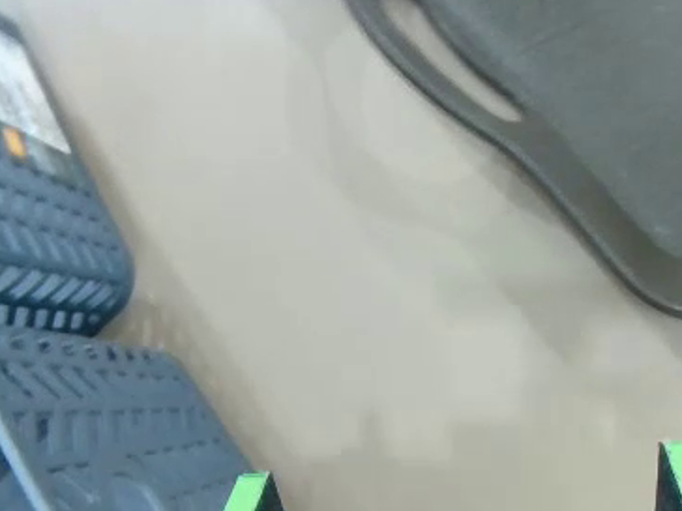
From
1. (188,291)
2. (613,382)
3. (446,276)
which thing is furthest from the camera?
(188,291)

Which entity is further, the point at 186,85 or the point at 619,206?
the point at 186,85

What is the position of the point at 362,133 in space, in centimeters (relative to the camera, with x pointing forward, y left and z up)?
(27.0, -0.8, 4.9)

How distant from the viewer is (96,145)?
0.31 metres

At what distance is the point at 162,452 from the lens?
0.707ft

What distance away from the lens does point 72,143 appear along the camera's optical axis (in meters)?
0.31

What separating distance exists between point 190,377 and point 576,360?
6.11 inches

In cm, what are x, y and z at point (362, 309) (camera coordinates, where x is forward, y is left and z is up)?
(26.1, -0.8, -2.1)

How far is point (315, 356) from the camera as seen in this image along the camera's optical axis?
0.869ft

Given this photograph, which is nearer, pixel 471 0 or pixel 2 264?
pixel 2 264

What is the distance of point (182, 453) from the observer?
227mm

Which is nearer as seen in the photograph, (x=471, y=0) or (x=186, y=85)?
(x=471, y=0)

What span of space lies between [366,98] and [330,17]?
4.3 cm

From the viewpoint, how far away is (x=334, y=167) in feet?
0.89

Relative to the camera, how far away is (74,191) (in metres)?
0.28

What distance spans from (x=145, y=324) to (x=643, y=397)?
20.7 centimetres

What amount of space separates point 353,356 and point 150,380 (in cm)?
7.8

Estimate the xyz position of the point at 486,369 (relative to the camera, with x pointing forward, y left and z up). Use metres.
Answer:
(0.243, -0.053, -0.042)

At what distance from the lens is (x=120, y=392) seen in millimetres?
220

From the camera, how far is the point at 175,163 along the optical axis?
0.974ft

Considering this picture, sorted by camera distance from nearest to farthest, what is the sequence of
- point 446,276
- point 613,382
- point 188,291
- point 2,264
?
point 2,264, point 613,382, point 446,276, point 188,291

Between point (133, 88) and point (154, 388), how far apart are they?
0.485ft

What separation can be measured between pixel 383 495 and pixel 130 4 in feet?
0.86
